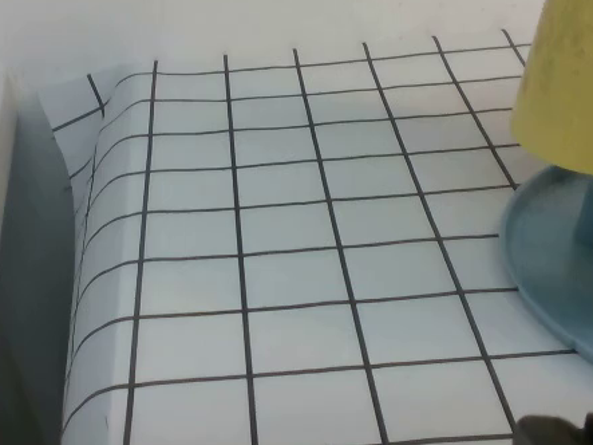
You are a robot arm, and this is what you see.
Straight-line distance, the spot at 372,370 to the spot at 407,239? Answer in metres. Measured in 3D, the distance from the spot at 372,370 to the spot at 407,239 is 0.092 metres.
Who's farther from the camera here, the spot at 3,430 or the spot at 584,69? When the spot at 3,430 and the spot at 584,69 are compared by camera distance, the farther is the spot at 3,430.
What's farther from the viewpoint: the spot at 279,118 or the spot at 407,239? Between the spot at 279,118 and the spot at 407,239, the greater distance from the camera belongs to the spot at 279,118.
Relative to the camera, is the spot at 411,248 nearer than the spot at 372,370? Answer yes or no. no
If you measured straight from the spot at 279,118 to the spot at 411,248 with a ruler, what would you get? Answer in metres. Between the spot at 279,118 and the spot at 411,248, the distance is 0.151 metres.
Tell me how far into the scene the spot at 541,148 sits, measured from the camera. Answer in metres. Measured from the camera, the spot at 541,148 is 0.349 metres away.
